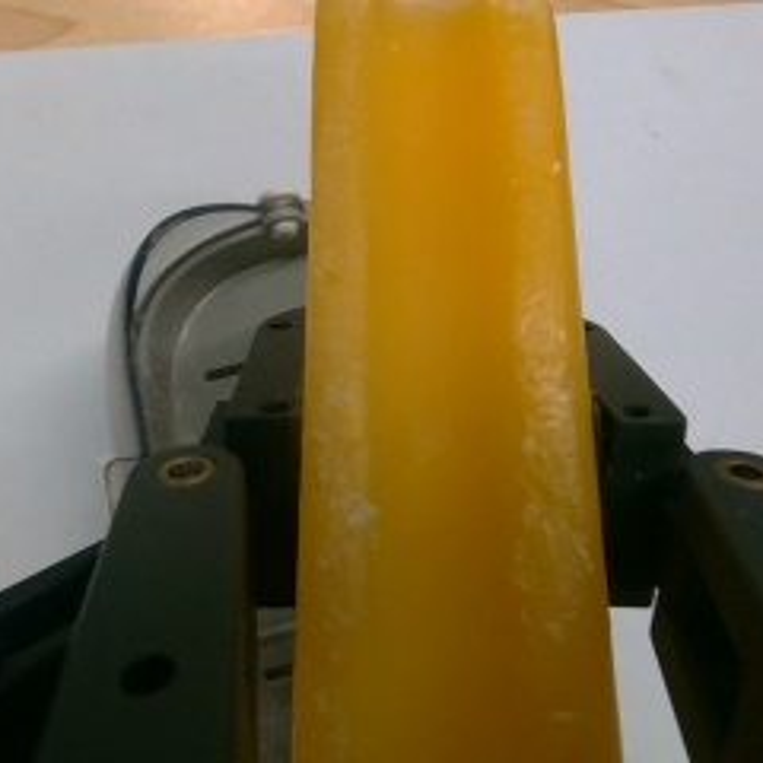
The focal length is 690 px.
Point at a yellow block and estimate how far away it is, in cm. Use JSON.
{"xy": [453, 627], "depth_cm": 6.9}
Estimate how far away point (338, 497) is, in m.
0.073
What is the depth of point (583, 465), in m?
0.074
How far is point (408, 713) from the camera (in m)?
0.067
